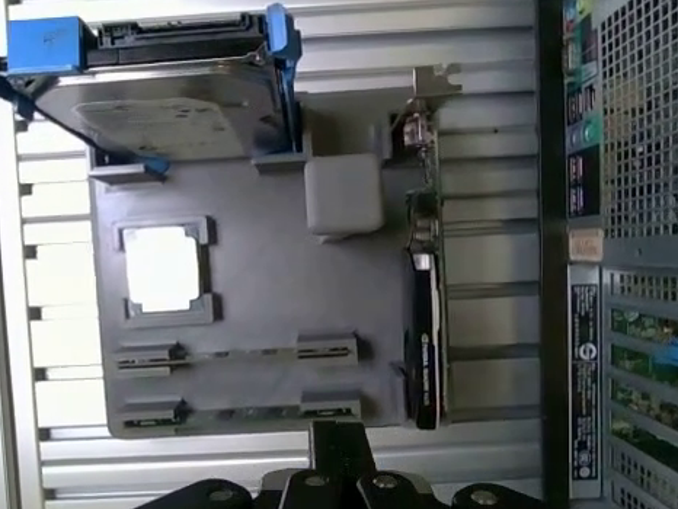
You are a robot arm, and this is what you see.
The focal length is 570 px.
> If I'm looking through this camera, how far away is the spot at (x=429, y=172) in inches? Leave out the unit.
11.5
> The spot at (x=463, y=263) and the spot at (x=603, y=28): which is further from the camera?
spot at (x=463, y=263)
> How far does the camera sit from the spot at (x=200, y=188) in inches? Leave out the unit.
13.8
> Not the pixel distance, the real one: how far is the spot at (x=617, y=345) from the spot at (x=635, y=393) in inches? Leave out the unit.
1.2
